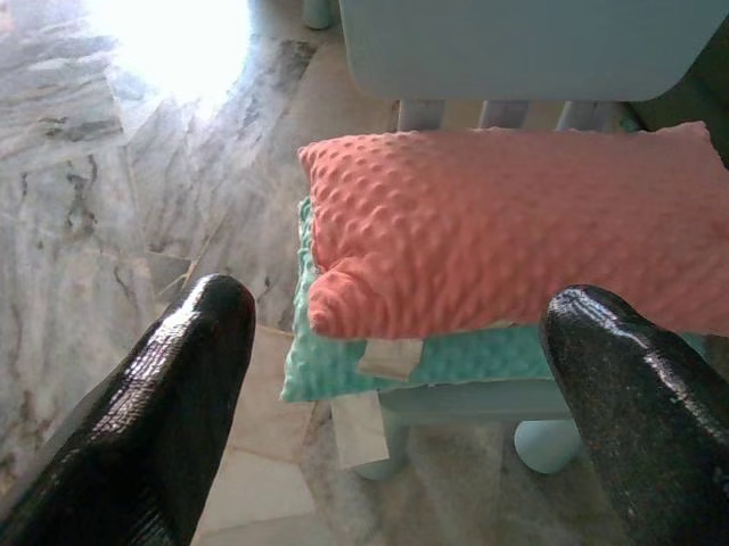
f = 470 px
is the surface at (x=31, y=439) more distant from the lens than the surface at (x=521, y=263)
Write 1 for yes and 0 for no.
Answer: 1
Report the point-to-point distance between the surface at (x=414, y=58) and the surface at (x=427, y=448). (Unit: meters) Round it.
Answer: roughly 0.56 m
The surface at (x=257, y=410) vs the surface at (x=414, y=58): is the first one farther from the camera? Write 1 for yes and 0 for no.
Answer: 1
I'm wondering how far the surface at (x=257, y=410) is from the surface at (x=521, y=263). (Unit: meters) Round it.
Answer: roughly 0.55 m
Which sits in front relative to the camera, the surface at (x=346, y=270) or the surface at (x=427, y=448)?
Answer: the surface at (x=346, y=270)
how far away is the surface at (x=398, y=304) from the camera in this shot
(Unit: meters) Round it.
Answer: roughly 0.35 m
